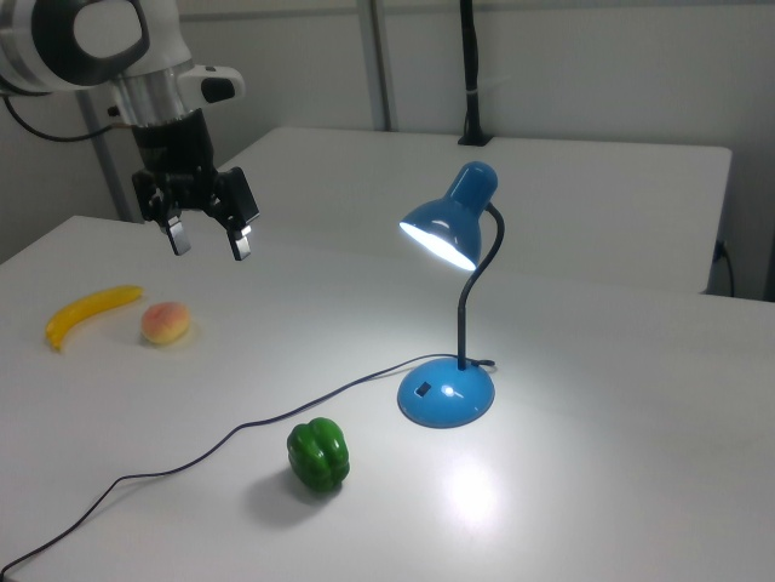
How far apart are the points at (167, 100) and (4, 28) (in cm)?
15.4
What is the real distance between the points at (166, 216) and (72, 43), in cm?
24.6
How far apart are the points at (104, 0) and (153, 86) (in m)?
0.10
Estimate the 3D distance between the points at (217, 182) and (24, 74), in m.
0.21
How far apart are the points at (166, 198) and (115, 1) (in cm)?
22.7
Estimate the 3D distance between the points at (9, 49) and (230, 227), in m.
0.27
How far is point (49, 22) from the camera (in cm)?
61.0
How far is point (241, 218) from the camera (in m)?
0.79
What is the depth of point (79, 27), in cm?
62.1
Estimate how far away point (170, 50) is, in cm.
72.1
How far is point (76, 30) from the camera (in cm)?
62.0
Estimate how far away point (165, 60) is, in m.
0.72
